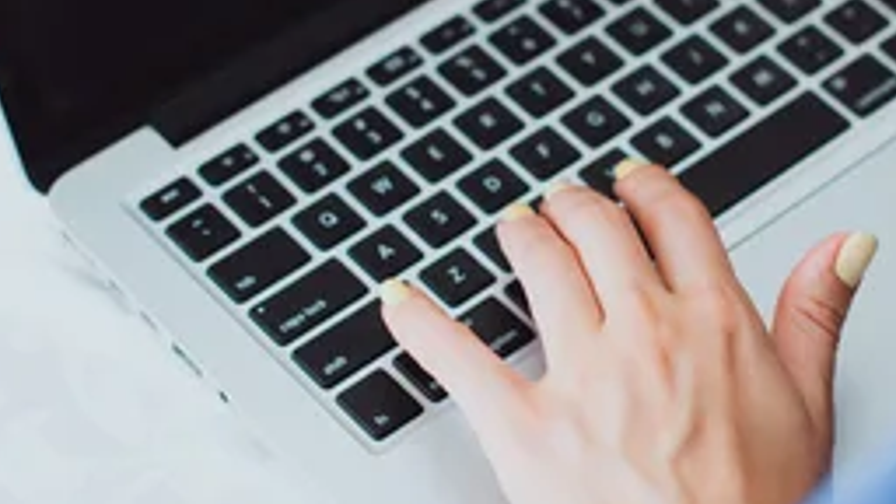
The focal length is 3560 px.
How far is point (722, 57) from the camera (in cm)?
110.0
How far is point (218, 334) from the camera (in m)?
1.015
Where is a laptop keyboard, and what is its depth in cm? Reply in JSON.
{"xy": [600, 89], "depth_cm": 108.5}
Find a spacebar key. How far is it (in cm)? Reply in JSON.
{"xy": [764, 152], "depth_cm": 108.0}
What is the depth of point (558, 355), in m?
1.007
